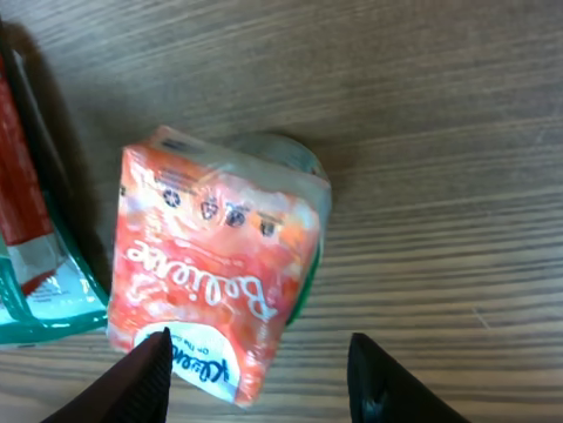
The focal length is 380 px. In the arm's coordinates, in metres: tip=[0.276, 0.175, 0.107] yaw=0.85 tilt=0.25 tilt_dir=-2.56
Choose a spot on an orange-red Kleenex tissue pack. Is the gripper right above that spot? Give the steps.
Orange-red Kleenex tissue pack: pixel (210, 259)
Going straight down, the gripper lands at: (267, 325)
Offset right in the image ≈ -0.016 m
Offset up in the image ≈ 0.018 m
Image right, in the arm's axes = (cos(yaw), sin(yaw)) = (cos(0.85), sin(0.85)) = (0.660, 0.751)
Image up, in the arm's axes = (-sin(yaw), cos(yaw)) = (-0.751, 0.660)
Move = offset right · image right + offset up · image up = -0.016 · (0.660, 0.751) + 0.018 · (-0.751, 0.660) = (-0.024, 0.000) m
New position = tip + move = (0.276, 0.175) + (-0.024, 0.000) = (0.252, 0.175) m
Distance to move = √((-0.024)² + 0.000²) = 0.024 m
Lined up (within 0.02 m)? 0.024 ≥ 0.02, so no
